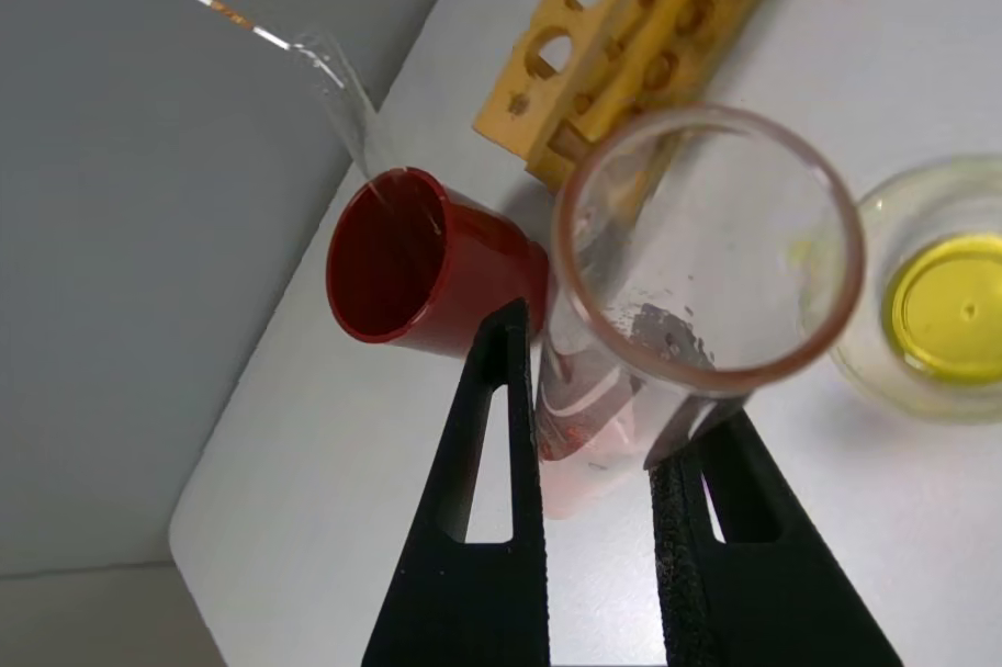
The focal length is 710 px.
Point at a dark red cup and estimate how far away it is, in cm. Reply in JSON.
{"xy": [425, 241], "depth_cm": 37.4}
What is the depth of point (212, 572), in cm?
51.7
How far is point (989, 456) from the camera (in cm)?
25.0
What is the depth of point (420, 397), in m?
0.417
